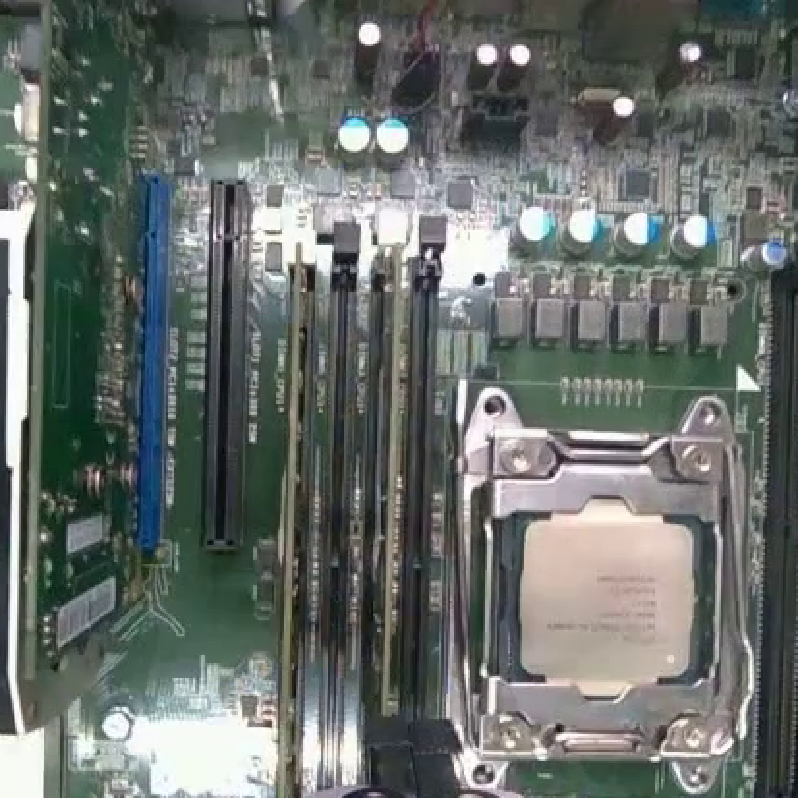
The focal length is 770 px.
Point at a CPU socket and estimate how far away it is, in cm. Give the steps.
Location: (599, 644)
Edge pixels: (597, 758), (609, 432)
Apparent size = sqrt((609 - 597)^2 + (758 - 432)^2) = 326 px
Real size: about 8.3 cm
Depth = focal length * real size / apparent size = 770 * 8.3 / 326 = 19.6 cm
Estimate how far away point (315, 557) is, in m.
0.193
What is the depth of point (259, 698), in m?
0.195
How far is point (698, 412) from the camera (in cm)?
19.5
